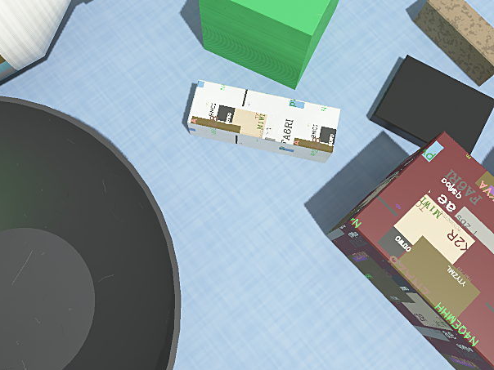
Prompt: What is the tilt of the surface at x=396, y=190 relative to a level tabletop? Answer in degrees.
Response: 0

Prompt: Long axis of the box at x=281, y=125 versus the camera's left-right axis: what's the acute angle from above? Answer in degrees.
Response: 12

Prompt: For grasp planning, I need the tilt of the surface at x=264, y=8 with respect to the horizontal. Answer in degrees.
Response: 1

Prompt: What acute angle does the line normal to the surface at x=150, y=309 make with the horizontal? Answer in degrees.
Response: 43

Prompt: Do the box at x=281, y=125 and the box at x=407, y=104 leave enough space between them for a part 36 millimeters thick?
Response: No

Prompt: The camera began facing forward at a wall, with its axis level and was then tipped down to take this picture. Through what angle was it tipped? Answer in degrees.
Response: 76

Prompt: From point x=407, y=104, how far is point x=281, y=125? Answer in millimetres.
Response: 84

